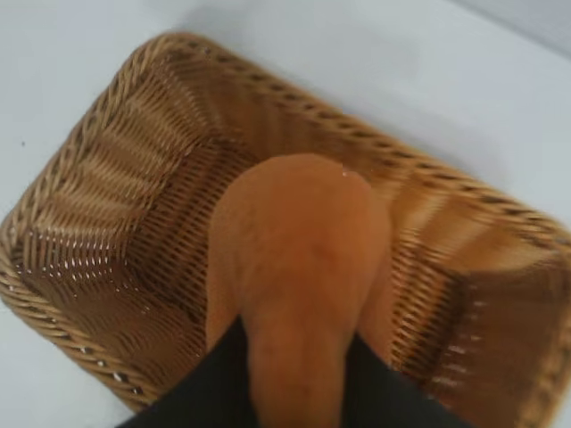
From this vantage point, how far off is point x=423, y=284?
29.6 cm
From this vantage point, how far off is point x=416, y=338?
28.8 cm
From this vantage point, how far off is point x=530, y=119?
31.8 cm
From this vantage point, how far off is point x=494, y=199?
23.8 cm
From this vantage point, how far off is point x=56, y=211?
27.8 cm
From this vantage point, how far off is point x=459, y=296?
29.1 cm
